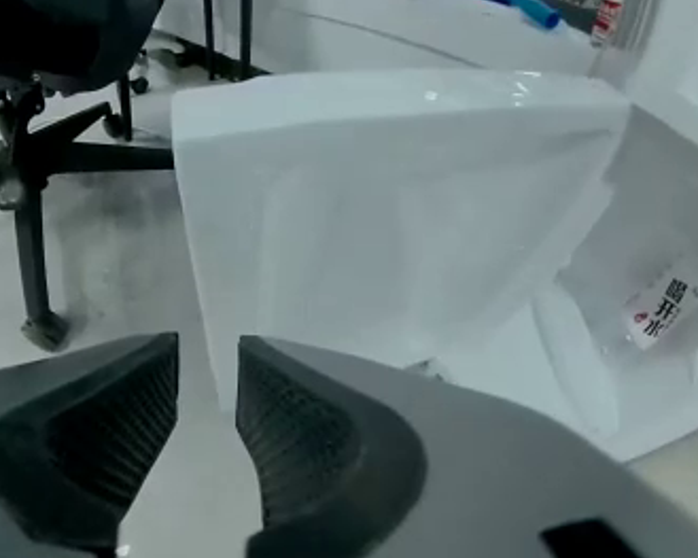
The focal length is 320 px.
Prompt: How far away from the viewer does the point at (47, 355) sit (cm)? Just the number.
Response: 33.5

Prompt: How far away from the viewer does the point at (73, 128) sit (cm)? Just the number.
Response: 45.0

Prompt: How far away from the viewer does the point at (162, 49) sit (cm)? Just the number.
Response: 96.6

